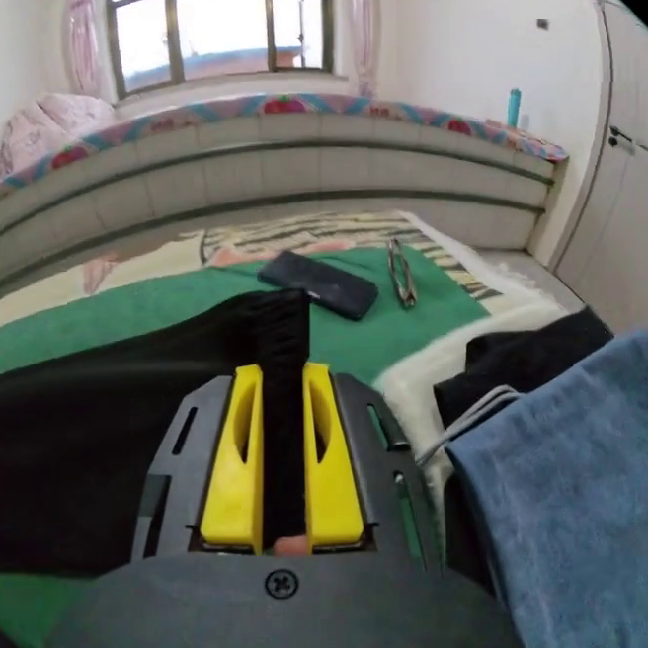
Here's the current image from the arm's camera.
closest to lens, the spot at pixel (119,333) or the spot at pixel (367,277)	the spot at pixel (119,333)
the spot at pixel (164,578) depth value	3.2 centimeters
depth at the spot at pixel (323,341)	37.8 centimeters
